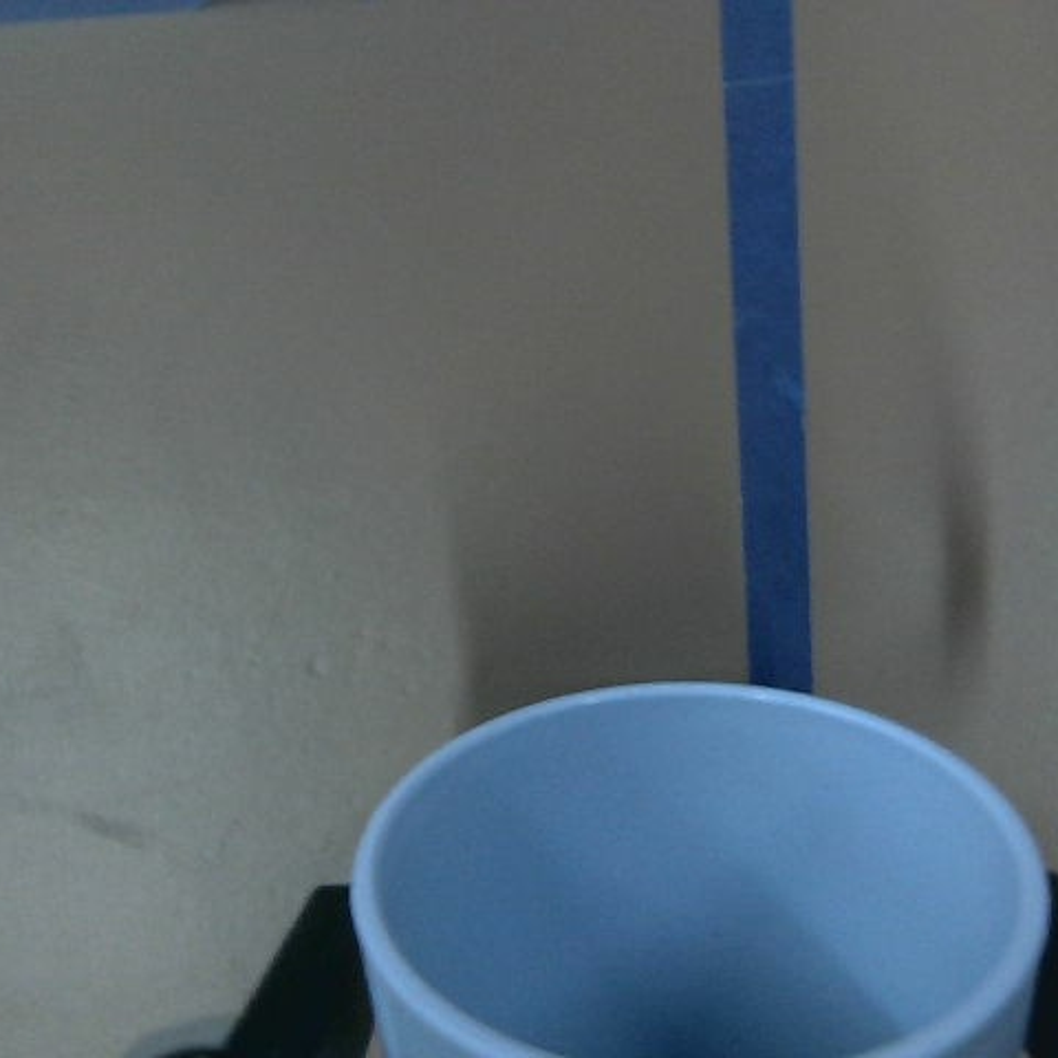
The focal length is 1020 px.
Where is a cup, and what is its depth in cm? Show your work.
Location: (651, 869)
Edge pixels: (355, 870), (1043, 870)
Size in pixels = 1043 − 355 = 688 px
True size ≈ 9.3 cm
Depth = focal length × true size ÷ size in pixels = 1020 × 9.3 ÷ 688 = 13.8 cm
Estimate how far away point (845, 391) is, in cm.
15.2
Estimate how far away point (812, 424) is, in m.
0.153
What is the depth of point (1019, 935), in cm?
13.4
